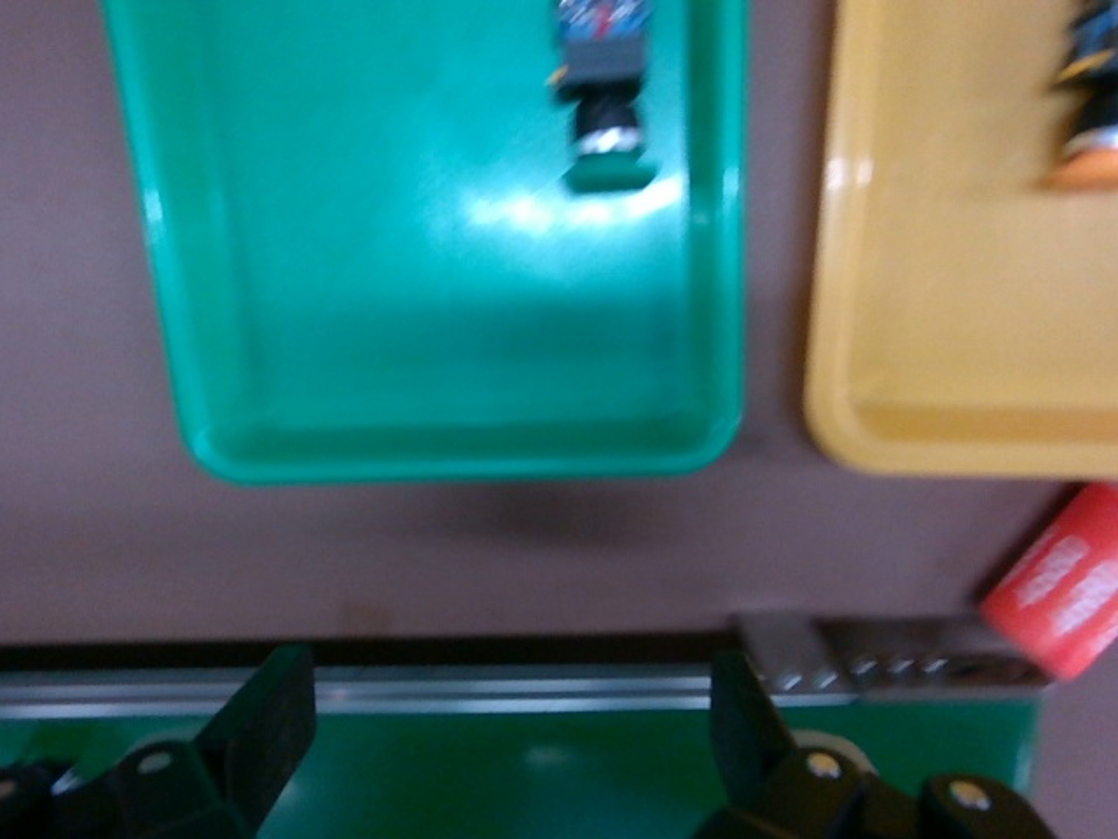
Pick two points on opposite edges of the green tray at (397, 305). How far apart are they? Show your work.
Actual size ≈ 24.8 cm
Opposite edges: (149, 241), (741, 241)
Apparent size = 741 − 149 = 592 px
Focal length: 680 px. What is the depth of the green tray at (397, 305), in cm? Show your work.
Depth = focal length × actual size ÷ apparent size = 680 × 24.8 ÷ 592 = 28.5 cm
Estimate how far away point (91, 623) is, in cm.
35.9
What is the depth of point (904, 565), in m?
0.329
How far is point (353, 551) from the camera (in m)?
0.341
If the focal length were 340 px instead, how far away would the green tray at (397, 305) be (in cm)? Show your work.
Depth = focal length × actual size ÷ apparent size = 340 × 24.8 ÷ 592 = 14.2 cm
